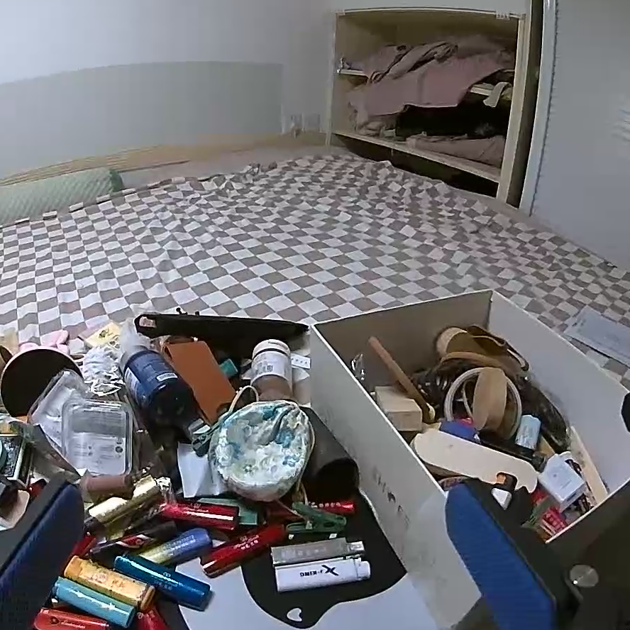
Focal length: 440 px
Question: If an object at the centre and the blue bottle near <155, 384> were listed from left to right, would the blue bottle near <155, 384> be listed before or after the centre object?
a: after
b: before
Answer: b

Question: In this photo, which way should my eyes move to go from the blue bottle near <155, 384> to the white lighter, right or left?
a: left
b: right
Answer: b

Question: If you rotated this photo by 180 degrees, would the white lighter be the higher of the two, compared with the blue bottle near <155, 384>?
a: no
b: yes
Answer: b

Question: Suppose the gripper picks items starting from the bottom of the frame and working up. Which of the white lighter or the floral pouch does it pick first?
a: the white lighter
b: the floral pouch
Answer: a

